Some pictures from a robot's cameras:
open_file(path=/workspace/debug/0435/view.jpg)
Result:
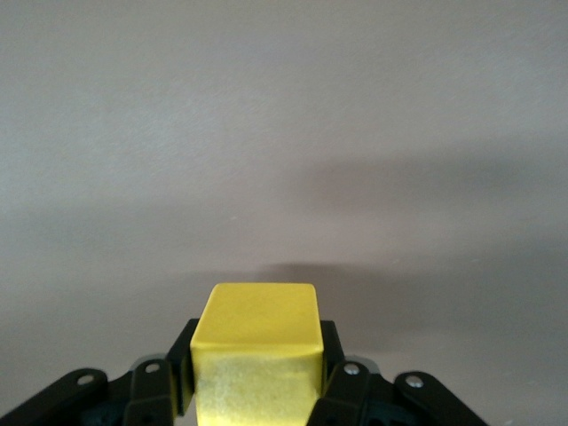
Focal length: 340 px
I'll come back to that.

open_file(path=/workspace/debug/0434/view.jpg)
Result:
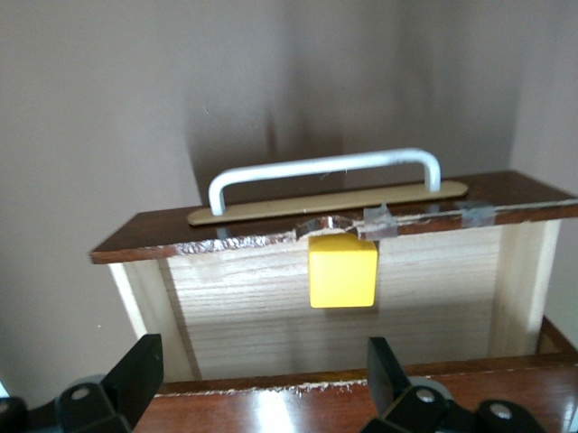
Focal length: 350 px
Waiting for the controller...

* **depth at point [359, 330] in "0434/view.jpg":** 33.9cm
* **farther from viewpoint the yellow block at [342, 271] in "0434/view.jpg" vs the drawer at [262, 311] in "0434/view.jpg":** the drawer
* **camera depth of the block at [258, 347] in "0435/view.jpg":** 12.1cm
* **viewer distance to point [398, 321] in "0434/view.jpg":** 33.4cm
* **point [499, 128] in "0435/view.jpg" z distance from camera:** 18.6cm
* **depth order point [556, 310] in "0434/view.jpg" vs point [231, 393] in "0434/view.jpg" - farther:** point [556, 310] in "0434/view.jpg"
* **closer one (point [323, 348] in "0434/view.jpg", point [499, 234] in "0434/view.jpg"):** point [499, 234] in "0434/view.jpg"
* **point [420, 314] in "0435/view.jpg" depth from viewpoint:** 21.1cm
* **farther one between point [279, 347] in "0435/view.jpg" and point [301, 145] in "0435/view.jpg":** point [301, 145] in "0435/view.jpg"
